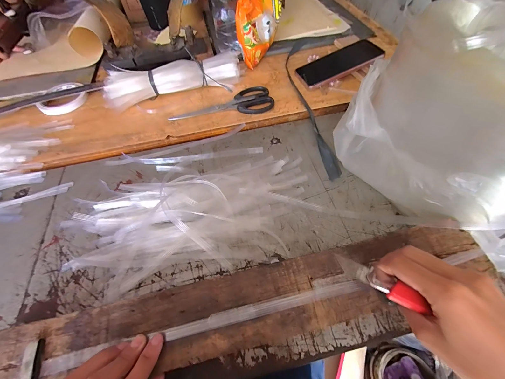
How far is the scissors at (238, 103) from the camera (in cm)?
44.7
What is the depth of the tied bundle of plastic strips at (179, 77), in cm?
45.9
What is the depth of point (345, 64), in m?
0.465
